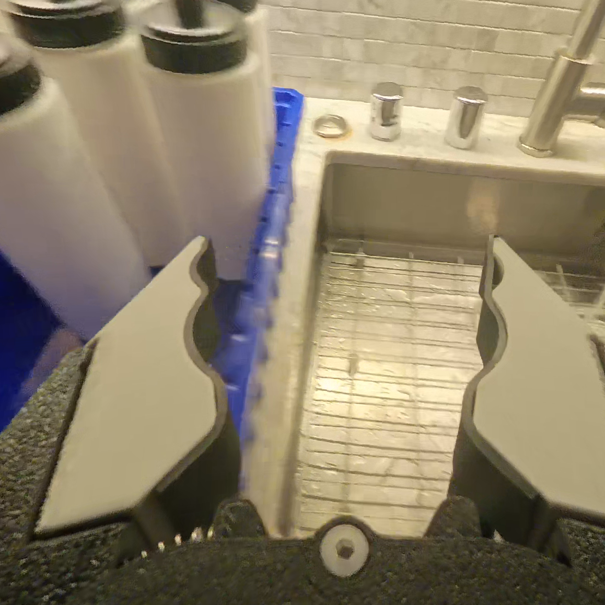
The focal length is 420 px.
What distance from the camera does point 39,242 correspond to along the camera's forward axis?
0.270m

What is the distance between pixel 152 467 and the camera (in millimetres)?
70

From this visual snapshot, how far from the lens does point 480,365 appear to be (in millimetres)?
531

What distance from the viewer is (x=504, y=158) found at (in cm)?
50.4

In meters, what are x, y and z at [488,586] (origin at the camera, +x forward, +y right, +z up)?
(0.048, 0.022, -0.033)

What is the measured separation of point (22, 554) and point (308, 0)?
58.7 centimetres

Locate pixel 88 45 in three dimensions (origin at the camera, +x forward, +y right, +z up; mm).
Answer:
(258, -121, 152)

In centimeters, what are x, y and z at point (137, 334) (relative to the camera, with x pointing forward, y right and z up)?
(9.8, -3.4, -0.6)

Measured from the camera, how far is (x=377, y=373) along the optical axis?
0.529 m

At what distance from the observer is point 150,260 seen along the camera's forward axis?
396 mm

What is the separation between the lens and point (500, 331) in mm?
91

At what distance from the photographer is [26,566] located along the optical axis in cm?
6.1

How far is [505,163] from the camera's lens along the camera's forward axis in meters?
0.500
